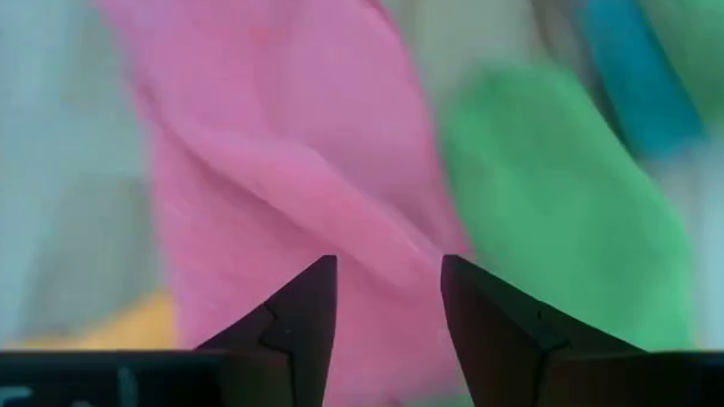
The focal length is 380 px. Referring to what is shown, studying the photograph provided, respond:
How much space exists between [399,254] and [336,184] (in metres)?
0.05

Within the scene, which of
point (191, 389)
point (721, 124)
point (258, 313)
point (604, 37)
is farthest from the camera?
point (604, 37)

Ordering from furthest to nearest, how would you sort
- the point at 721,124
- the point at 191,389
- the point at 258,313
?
1. the point at 721,124
2. the point at 258,313
3. the point at 191,389

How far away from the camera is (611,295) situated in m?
0.15

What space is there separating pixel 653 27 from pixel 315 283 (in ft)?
0.62

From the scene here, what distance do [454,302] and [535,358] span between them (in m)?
0.03

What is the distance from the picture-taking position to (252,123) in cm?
21.7

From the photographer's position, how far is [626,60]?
0.19m

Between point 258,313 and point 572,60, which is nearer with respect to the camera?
point 258,313

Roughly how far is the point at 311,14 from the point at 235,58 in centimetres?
5.4

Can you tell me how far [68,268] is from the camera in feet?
0.66

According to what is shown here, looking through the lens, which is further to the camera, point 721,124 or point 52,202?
point 52,202

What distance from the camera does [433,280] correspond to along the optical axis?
0.18 m

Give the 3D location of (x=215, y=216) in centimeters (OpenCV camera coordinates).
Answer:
(-7.8, 0.7, 20.2)

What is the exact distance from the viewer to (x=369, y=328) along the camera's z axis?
17.8cm

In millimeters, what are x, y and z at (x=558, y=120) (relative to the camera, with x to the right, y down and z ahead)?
(95, -40, 185)

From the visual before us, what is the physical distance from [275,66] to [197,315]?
144mm

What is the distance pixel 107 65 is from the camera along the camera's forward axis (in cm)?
22.7

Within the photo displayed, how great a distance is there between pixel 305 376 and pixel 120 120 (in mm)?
215

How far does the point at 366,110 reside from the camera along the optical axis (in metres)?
0.22

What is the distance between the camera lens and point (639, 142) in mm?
197

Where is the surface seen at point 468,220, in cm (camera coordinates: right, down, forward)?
(5.1, 0.8, 18.5)

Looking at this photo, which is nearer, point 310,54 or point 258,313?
point 258,313
